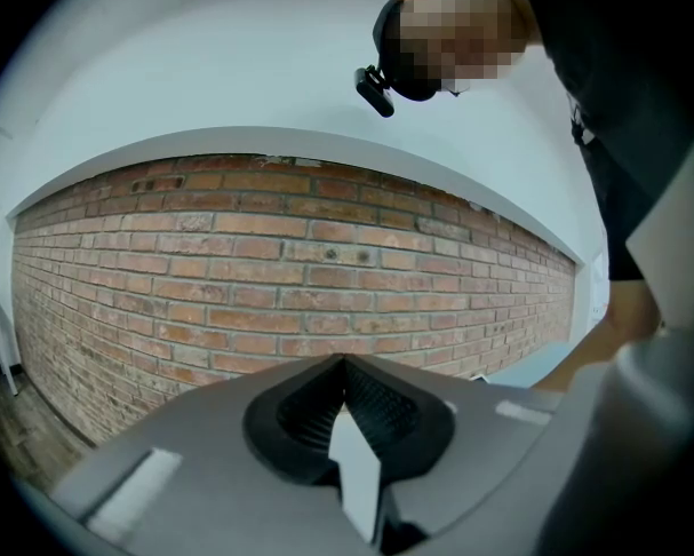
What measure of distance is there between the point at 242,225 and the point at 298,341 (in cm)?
31.3

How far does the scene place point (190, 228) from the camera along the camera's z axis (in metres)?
0.333

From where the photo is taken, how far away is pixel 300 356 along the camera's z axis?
1.313ft

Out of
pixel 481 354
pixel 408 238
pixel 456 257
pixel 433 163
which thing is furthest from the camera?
pixel 481 354

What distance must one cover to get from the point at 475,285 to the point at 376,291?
390 millimetres

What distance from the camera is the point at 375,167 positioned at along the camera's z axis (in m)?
0.382

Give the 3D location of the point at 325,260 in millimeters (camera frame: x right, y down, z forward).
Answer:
(-53, -43, 414)

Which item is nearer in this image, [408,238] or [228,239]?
[228,239]

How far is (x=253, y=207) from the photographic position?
0.370 metres

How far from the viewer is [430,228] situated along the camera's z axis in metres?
0.486

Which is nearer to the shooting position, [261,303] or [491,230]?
[261,303]

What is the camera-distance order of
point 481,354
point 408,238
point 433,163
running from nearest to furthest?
point 433,163, point 408,238, point 481,354

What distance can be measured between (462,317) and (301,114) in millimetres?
720

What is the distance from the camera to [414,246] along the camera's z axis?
1.549ft

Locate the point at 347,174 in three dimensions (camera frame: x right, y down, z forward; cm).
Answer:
(0.0, -28.1, 42.3)

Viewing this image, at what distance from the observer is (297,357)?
0.399 meters

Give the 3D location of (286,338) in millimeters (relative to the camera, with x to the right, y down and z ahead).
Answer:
(-146, 147, 393)

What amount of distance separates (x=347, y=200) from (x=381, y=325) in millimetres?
344

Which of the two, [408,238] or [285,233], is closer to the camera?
[285,233]

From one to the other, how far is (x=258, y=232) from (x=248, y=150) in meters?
0.200

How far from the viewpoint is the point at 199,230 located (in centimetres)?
34.0

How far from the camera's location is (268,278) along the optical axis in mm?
383

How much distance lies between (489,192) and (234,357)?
84.3cm
